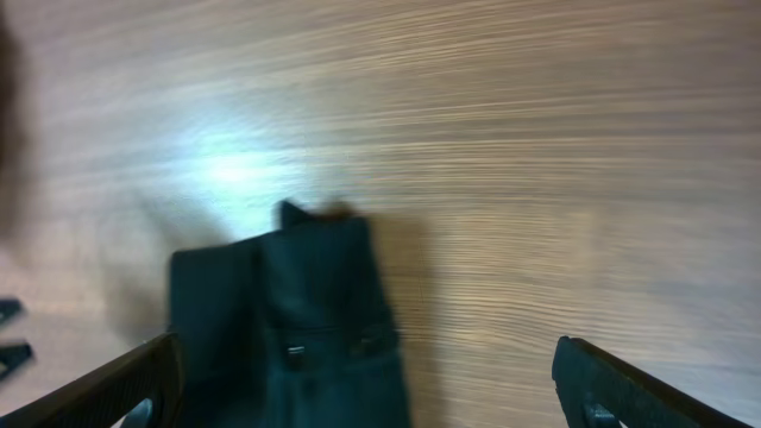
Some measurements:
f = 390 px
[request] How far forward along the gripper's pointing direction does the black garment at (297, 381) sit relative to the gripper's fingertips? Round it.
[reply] ~12 cm
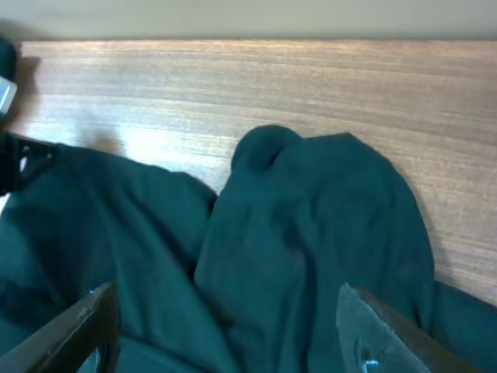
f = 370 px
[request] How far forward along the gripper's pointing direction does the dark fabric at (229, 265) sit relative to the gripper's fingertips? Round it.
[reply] ~21 cm
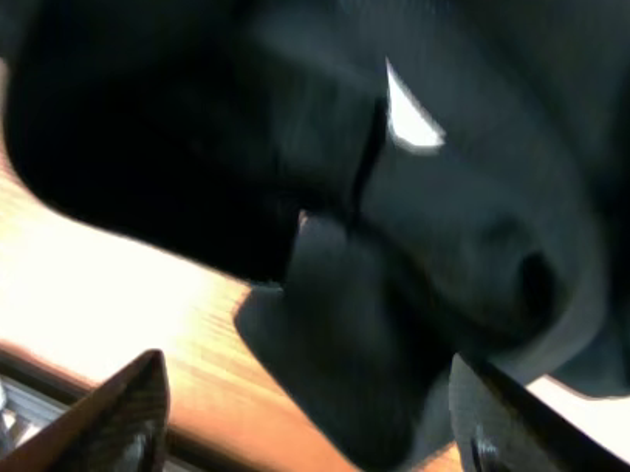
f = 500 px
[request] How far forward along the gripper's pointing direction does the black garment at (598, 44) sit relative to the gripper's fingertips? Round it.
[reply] ~7 cm
